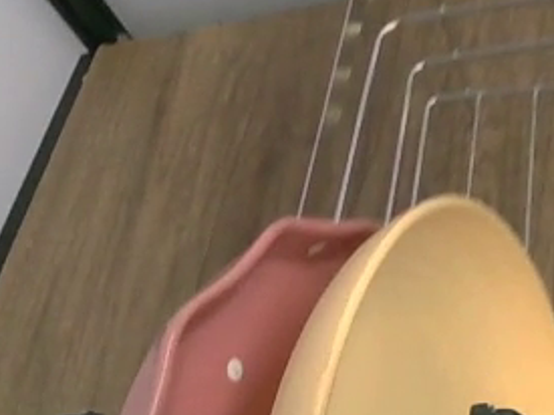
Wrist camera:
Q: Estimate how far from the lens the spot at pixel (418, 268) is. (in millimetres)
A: It's about 237 mm away.
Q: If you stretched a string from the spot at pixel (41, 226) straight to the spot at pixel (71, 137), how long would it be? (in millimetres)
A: I'd say 82 mm.
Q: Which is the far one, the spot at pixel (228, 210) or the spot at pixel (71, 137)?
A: The spot at pixel (71, 137) is more distant.
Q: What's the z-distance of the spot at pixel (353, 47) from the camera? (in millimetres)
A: About 530 mm.
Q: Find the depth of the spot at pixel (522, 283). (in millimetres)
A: I'd estimate 275 mm.
